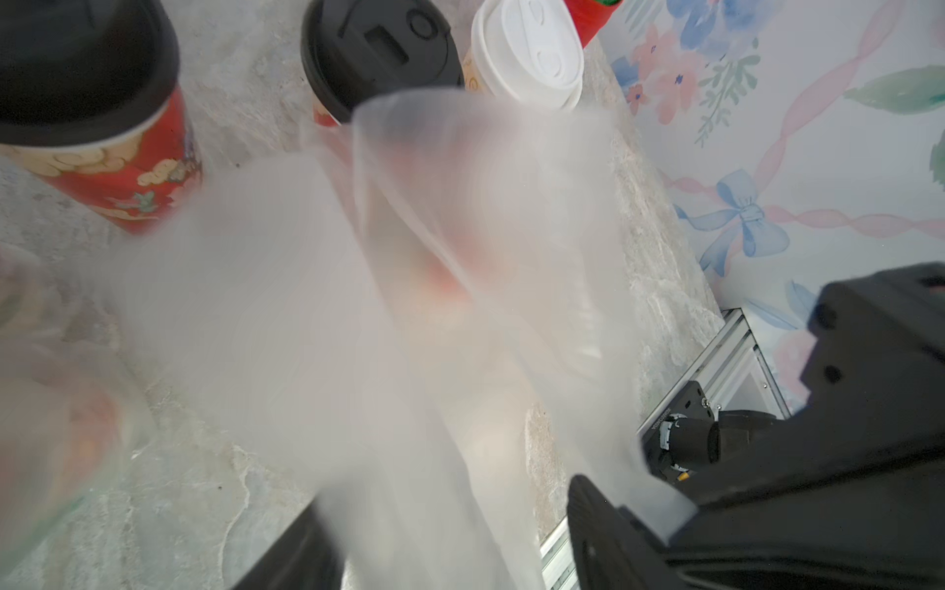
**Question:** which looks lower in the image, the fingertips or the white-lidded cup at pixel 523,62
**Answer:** The fingertips

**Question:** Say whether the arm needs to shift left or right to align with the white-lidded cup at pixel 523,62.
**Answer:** Right

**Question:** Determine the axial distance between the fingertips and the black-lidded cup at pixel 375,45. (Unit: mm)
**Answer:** 141 mm

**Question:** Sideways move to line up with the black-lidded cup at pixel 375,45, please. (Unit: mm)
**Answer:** Left: 45 mm

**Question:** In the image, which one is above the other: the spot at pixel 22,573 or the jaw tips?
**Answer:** The jaw tips

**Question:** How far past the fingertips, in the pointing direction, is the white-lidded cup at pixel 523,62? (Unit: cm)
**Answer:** 18.9 cm

